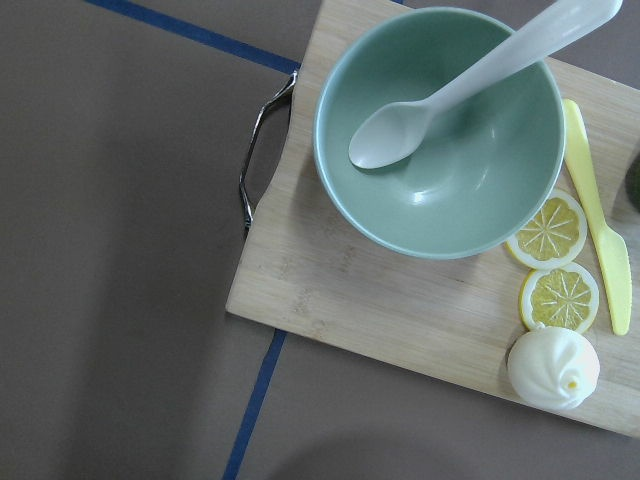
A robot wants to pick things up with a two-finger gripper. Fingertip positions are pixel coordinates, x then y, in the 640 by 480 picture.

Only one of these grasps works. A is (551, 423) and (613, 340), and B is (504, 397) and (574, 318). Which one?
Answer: B

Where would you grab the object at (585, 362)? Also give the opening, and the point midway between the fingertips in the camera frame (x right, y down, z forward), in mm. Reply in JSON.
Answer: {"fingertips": [[512, 410], [577, 315]], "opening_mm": 81, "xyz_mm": [158, 88, 326]}

